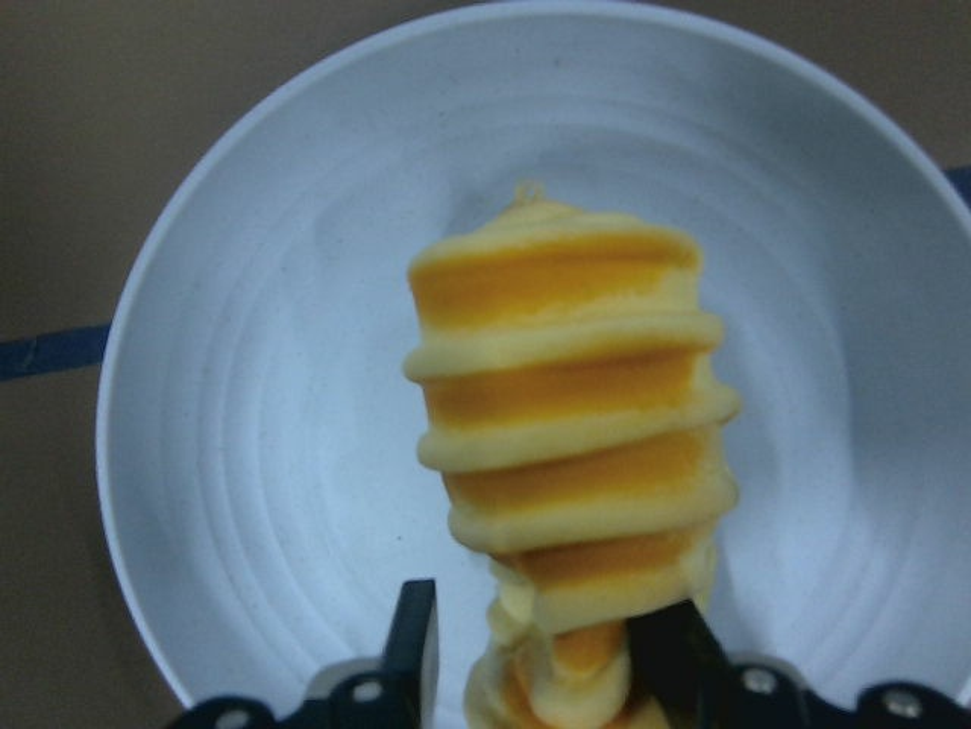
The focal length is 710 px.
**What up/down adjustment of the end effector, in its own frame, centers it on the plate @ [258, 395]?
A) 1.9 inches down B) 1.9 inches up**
B

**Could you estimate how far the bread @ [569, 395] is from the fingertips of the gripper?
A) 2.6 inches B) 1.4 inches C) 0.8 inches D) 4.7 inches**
A

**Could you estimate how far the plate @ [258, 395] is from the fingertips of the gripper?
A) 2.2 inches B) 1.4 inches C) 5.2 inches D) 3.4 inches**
D

